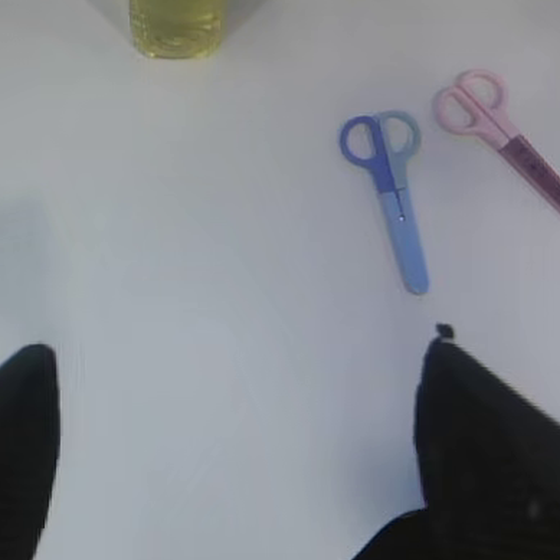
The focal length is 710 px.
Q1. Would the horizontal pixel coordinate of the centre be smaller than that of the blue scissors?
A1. yes

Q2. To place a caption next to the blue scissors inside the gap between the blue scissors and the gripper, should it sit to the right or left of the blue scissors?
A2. left

